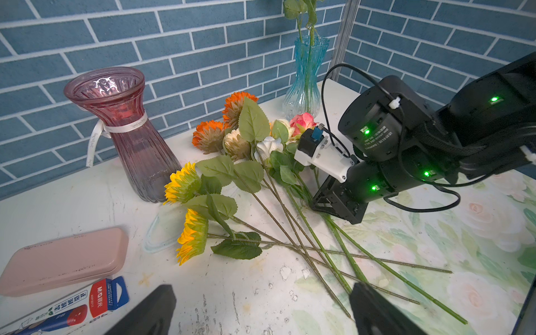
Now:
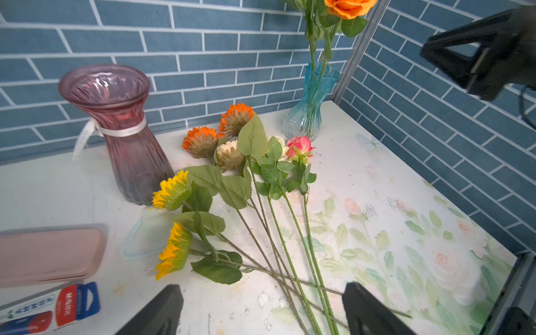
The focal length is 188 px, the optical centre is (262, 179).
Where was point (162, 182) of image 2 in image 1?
[172, 175]
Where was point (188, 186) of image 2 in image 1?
[197, 176]
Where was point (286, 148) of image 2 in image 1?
[292, 129]
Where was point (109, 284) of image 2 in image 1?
[135, 276]
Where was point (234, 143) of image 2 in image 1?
[239, 130]
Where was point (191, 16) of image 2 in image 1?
[176, 18]
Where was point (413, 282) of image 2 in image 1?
[446, 236]
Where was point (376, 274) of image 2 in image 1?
[403, 233]
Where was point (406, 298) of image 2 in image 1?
[440, 253]
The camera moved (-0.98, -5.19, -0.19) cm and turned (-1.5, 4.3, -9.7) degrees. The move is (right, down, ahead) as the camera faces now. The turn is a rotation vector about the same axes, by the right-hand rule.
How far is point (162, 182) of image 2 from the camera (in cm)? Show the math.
In image 1: (172, 175)
Lens distortion: small
Without the rotation = (172, 175) rotated by (1.5, -4.3, 9.7) degrees = (156, 153)
Parallax in y = 153 - 182 = -29 px
Pixels from centre = 153 - 179 = -26 px
Depth = (focal length * move down - pixels from centre * move ahead) / parallax = (188 * (-5.19) - (-26) * (-0.19)) / (-29) = (-975.72 - 4.94) / (-29) = -980.66 / (-29) = 33.8 cm
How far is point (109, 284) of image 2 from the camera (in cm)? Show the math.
In image 1: (135, 276)
Lens distortion: small, but non-square pixels can throw off triangulation
Depth ≈ 29.4 cm
